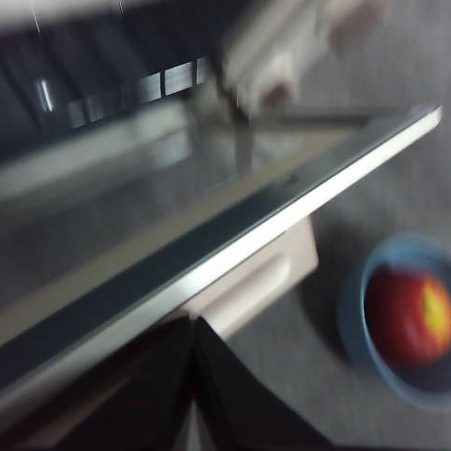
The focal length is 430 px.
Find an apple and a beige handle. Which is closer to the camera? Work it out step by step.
Apple: pixel (412, 314), depth ≈ 30.2 cm
Beige handle: pixel (260, 281), depth ≈ 15.0 cm
Depths: 15.0 < 30.2
Answer: beige handle
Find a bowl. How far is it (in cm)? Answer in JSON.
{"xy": [355, 330], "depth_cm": 31.6}
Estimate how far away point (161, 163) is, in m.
0.324
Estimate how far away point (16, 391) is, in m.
0.094
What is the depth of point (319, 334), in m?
0.335
